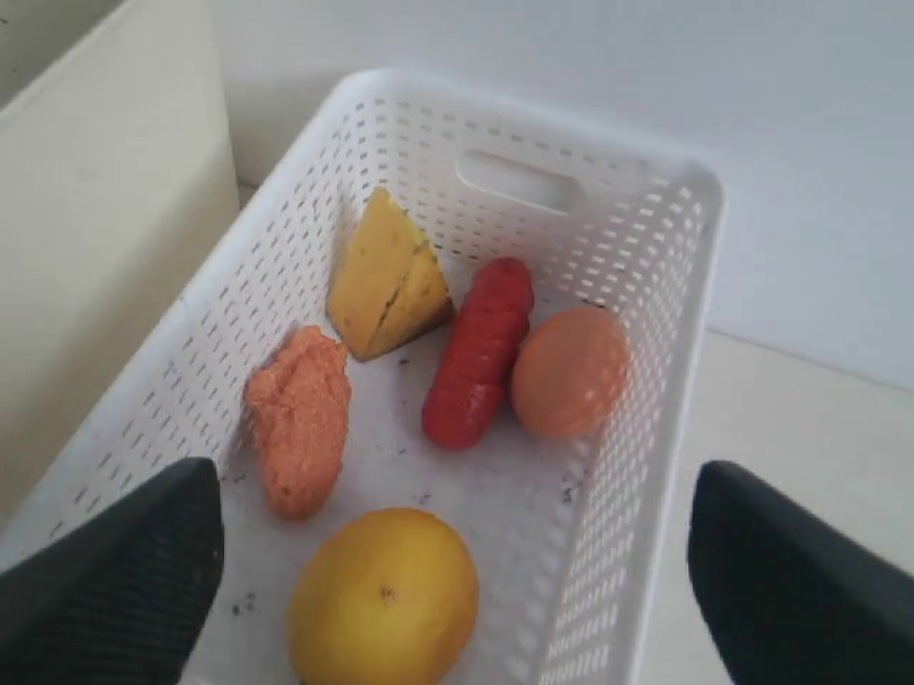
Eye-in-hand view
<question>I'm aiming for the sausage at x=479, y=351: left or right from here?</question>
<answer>Right.</answer>
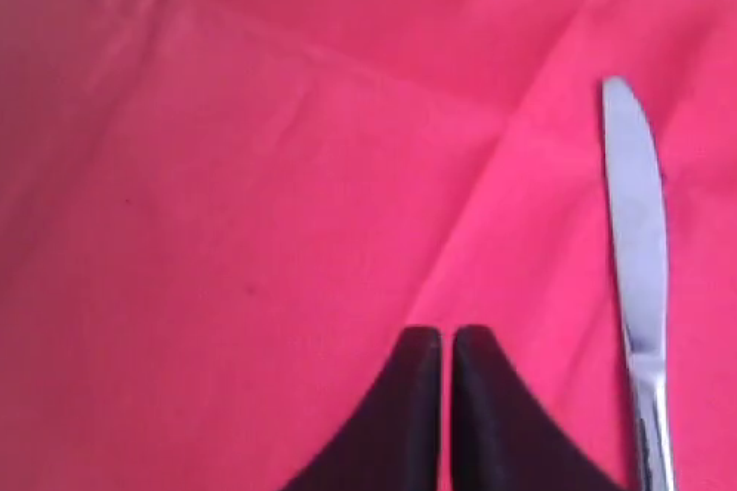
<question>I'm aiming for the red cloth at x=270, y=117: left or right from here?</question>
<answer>Left.</answer>
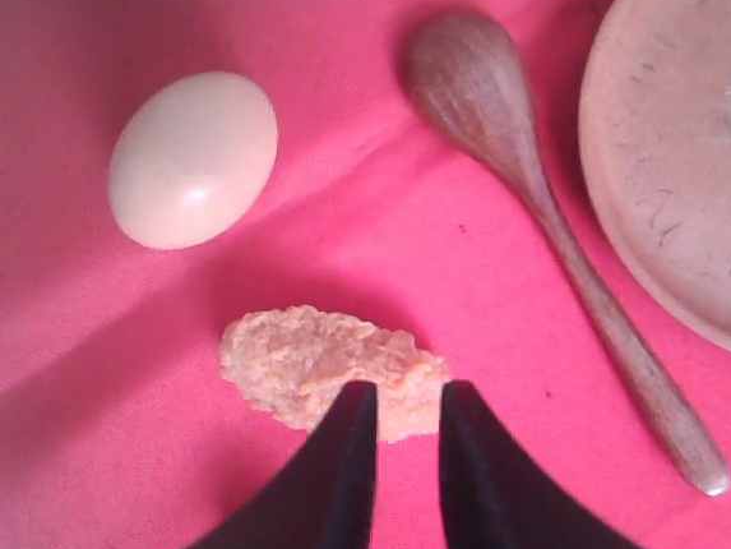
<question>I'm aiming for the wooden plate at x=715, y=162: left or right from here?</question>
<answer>Right.</answer>
